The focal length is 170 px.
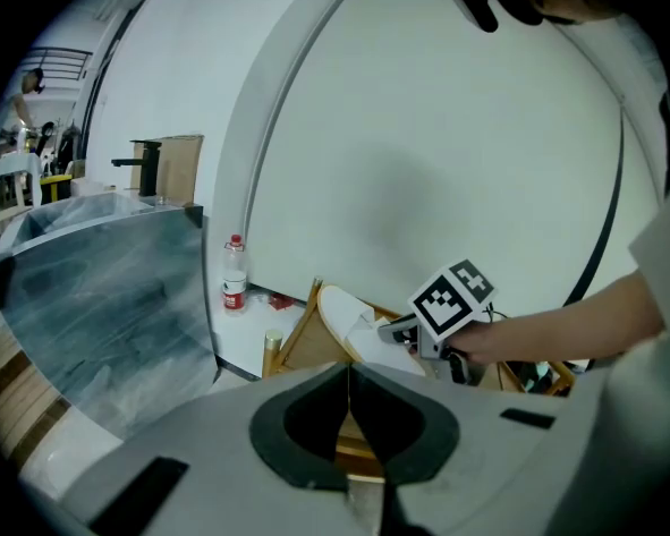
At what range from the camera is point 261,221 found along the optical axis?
0.588 m

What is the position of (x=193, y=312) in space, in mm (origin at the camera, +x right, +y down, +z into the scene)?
(-477, 143, 474)

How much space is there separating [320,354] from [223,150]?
0.563 meters

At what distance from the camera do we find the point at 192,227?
15.20 inches

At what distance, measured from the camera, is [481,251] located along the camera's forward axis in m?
0.514

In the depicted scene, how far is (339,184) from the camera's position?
518mm

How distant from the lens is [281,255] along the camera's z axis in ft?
2.032

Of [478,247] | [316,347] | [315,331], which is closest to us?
[316,347]

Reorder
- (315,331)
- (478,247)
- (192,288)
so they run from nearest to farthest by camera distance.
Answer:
(315,331) → (192,288) → (478,247)

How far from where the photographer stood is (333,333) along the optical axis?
320 millimetres

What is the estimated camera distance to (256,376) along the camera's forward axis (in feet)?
2.282

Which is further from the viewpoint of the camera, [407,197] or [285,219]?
[285,219]

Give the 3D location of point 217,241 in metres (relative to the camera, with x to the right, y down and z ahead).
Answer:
(-0.381, -0.087, 0.494)

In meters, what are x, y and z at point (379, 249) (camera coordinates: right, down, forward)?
(0.151, -0.063, 0.569)

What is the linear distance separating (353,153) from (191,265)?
23.38 inches

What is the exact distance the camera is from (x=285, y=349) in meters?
0.244

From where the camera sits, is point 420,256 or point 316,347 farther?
point 420,256

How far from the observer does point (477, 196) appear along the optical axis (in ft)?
1.496

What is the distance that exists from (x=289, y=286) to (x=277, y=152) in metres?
0.486

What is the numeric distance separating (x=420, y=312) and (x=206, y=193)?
23.50 inches

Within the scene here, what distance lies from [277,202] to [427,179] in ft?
1.660

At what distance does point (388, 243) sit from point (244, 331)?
25.38 inches

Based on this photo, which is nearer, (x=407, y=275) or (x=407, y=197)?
(x=407, y=197)
